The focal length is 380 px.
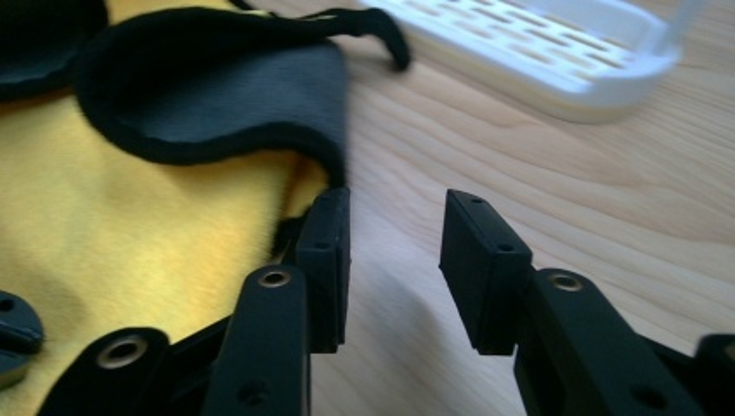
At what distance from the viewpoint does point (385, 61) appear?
7.68 inches

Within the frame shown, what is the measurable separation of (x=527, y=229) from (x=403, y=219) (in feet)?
0.150

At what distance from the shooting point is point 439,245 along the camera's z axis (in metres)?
0.134

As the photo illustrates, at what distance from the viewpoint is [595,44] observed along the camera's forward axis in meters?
0.183

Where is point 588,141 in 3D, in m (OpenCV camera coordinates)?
(0.096, -0.029, 0.163)

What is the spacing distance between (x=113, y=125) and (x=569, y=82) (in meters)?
0.169

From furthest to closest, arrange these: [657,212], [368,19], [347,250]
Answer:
1. [368,19]
2. [657,212]
3. [347,250]

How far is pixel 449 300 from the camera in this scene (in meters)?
0.123

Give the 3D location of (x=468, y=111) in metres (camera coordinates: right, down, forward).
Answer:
(0.047, -0.044, 0.173)

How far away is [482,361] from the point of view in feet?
0.367

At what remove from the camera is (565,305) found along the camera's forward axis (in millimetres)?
61

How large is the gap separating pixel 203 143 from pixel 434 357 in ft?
0.288

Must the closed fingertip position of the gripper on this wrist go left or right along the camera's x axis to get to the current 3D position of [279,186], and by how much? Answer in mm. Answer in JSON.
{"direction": "left", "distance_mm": 35}

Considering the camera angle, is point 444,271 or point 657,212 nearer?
point 444,271

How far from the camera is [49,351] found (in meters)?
0.084

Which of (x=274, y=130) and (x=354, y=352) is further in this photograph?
(x=354, y=352)

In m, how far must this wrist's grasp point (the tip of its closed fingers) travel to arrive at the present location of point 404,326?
0.031

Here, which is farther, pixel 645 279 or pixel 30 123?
pixel 30 123

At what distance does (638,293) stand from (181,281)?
5.54 inches

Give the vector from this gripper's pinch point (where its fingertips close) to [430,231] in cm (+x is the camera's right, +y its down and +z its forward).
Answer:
(1.4, 0.2, 2.5)

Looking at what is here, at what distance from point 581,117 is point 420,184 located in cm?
8.2

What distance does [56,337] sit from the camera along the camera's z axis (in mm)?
86

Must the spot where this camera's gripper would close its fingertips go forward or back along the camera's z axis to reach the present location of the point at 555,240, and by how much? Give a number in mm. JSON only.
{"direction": "forward", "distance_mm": 23}

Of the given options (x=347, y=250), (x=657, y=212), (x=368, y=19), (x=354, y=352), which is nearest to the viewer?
(x=347, y=250)

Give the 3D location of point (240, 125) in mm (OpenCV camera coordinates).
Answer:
(-32, -21, 96)

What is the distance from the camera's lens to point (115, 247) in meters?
0.101

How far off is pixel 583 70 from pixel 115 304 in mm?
200
